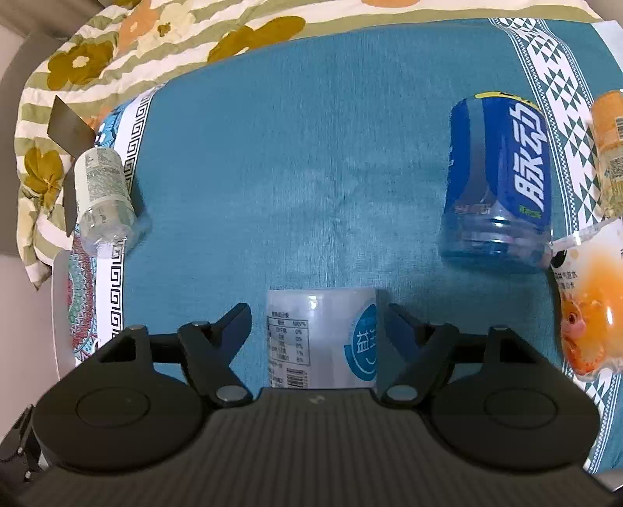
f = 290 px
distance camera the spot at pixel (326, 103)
21 cm

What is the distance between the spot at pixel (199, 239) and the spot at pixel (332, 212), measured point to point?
11 cm

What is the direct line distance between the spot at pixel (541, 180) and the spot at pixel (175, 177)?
28 cm

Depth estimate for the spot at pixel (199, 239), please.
23 cm

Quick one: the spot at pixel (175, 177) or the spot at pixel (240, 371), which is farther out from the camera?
the spot at pixel (175, 177)

